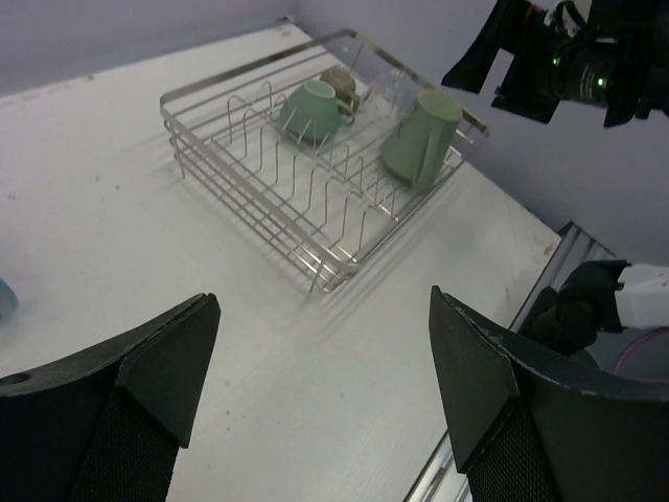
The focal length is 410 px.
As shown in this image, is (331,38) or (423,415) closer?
(423,415)

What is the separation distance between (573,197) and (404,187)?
0.338m

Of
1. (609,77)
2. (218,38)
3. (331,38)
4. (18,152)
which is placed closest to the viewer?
(609,77)

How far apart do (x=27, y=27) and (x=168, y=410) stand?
0.660 m

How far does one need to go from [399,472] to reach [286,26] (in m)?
0.846

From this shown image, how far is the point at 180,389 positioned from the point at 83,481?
0.041 m

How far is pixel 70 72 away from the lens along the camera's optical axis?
1.986 feet

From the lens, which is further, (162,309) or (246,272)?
(246,272)

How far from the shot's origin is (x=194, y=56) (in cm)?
70.3

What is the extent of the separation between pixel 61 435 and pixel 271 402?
1.241 ft

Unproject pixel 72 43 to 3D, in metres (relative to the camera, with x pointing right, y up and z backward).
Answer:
(-0.394, 0.310, -0.592)

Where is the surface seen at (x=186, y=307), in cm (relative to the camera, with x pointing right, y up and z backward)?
(-4.7, -1.7, -12.5)

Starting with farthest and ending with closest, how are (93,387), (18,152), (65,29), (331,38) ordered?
(331,38), (65,29), (18,152), (93,387)

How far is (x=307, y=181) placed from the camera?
2.015ft

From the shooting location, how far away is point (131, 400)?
8.9 centimetres

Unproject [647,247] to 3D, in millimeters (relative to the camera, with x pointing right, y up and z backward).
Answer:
(546, 12, -718)

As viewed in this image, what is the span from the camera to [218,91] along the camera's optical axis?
0.666 metres

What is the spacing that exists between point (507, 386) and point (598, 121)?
0.742 meters

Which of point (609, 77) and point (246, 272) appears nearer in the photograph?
point (609, 77)

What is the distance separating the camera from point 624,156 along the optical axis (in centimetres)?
66.8

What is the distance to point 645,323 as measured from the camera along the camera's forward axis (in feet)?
1.457

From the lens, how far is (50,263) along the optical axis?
1.419 feet

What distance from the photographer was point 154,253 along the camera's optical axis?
0.476 m
